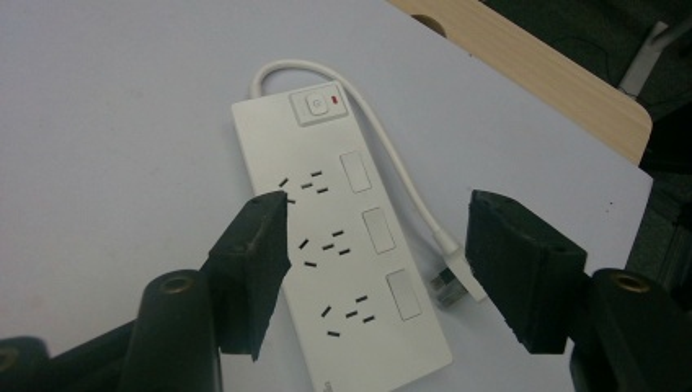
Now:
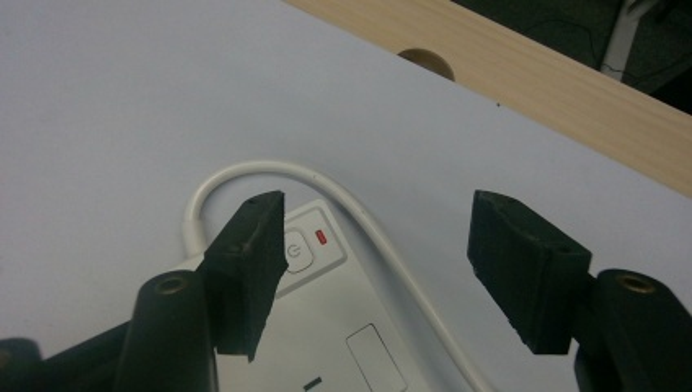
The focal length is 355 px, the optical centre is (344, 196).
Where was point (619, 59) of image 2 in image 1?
[635, 85]
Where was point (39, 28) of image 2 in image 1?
out of view
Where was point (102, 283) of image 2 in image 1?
[197, 113]
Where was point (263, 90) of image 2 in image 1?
[311, 20]
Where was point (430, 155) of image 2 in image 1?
[415, 78]
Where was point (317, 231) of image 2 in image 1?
[332, 96]
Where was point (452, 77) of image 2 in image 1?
[445, 34]
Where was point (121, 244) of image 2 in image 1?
[211, 94]
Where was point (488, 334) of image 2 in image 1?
[432, 188]
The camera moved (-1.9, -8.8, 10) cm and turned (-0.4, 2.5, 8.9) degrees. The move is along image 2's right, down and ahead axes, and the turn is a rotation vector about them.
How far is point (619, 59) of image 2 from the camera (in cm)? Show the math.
Same point in image 1: (635, 85)
Lens distortion: small
With the camera's turn undone = (635, 85) rotated by (0.4, -2.5, -8.9) degrees = (591, 45)
Parallax in x = 591 − 619 = -28 px
Pixels from centre = 591 − 344 = 247 px
Depth = (focal length × move right − pixels from centre × move ahead) ÷ parallax = (355 × (-1.9) − 247 × 10) ÷ (-28) = (-674.5 − 2470) ÷ (-28) = -3144.5 ÷ (-28) = 112.3 cm
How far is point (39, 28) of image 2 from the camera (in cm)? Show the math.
Same point in image 1: out of view, so can't triangulate
Depth by eye ≈ 20.8 cm
